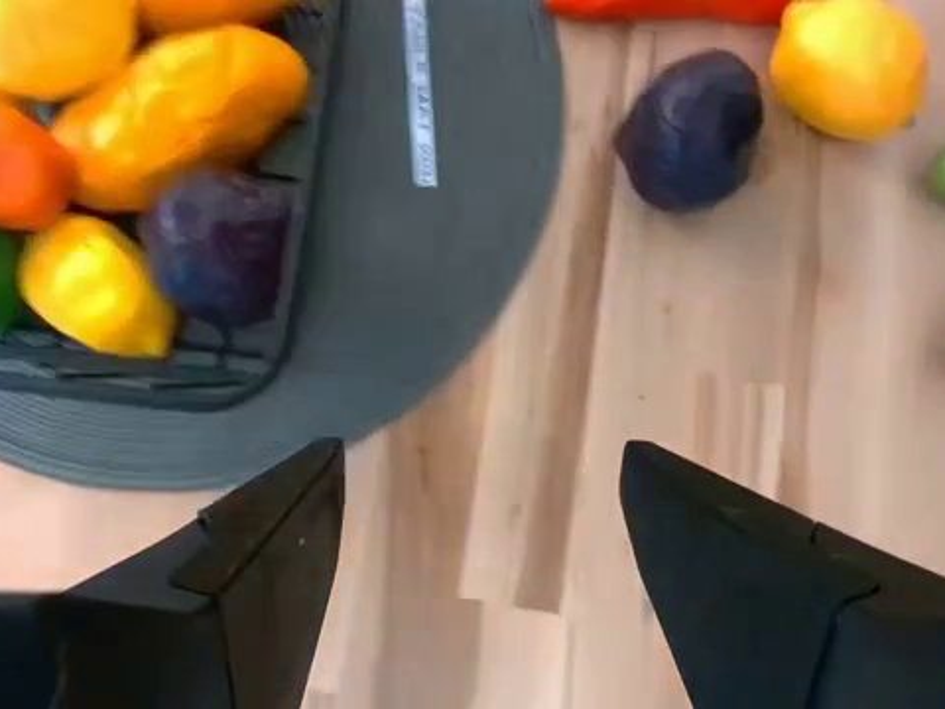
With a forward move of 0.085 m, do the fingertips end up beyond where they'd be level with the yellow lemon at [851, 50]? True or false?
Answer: False.
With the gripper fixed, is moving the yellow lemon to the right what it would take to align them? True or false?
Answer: False.
